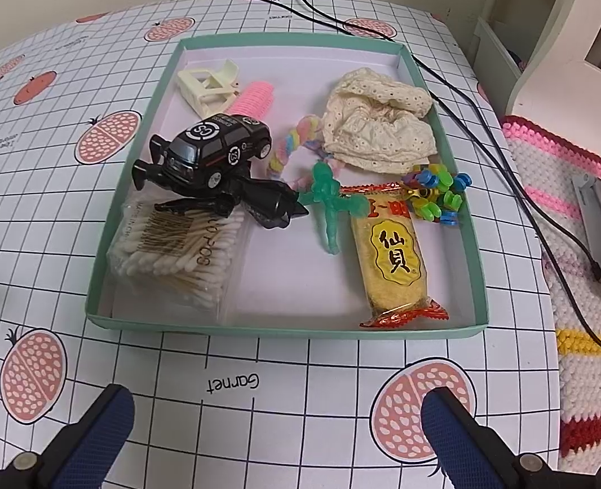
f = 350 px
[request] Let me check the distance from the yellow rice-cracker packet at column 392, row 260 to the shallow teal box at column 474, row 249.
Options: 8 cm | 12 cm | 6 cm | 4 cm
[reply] 6 cm
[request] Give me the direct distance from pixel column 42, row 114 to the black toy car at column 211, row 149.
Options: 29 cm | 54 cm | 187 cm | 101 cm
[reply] 29 cm
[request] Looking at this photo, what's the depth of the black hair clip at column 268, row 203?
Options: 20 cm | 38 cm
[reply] 20 cm
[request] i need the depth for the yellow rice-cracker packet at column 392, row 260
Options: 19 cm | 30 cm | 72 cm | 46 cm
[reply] 19 cm
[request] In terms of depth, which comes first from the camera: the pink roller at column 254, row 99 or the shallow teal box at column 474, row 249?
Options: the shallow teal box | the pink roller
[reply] the shallow teal box
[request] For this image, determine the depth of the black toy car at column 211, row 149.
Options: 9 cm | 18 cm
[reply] 18 cm
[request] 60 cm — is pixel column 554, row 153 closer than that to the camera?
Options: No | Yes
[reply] Yes
